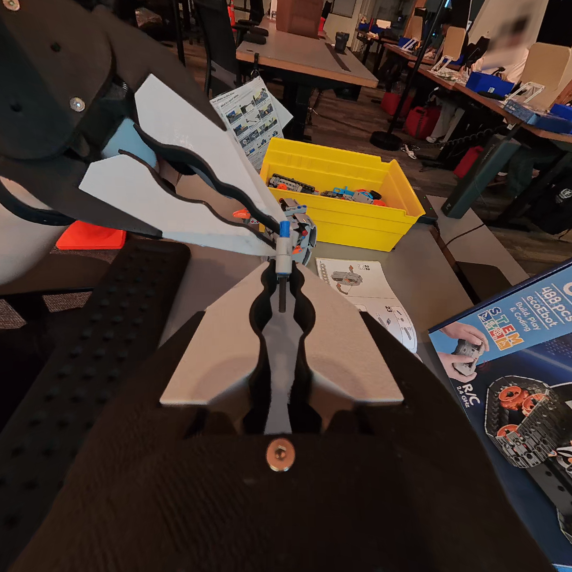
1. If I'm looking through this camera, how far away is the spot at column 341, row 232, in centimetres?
46.1 centimetres
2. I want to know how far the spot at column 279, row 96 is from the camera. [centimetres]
350.6 centimetres
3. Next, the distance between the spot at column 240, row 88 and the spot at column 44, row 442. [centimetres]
155.4 centimetres
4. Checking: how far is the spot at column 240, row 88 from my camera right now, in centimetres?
125.5 centimetres
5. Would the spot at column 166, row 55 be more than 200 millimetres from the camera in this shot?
No
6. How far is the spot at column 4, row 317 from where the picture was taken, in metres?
1.025 metres
